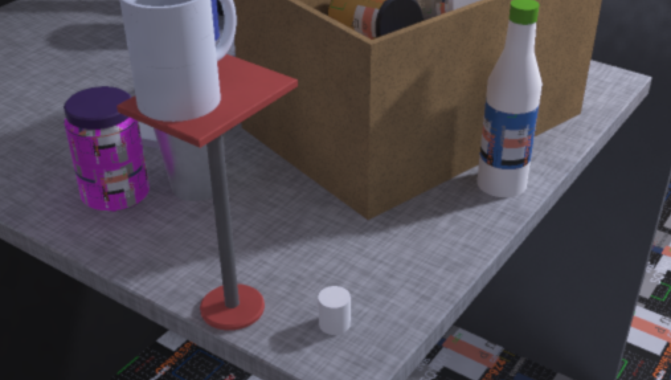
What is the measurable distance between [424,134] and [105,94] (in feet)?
1.180

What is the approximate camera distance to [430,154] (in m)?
1.034

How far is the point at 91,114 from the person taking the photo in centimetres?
96.5

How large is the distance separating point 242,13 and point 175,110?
1.278 feet

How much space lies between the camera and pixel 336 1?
1134mm

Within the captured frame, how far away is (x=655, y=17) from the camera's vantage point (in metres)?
1.521

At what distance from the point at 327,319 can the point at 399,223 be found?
7.71 inches

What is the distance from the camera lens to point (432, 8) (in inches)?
44.56

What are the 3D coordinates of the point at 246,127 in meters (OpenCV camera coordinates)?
(-0.116, -0.081, 1.171)

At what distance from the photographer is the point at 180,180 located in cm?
103.1

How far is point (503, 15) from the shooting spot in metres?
1.001

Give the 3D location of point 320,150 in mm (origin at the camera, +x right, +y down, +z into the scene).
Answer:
(-17, -46, 1042)

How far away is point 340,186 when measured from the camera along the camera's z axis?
103.6 cm
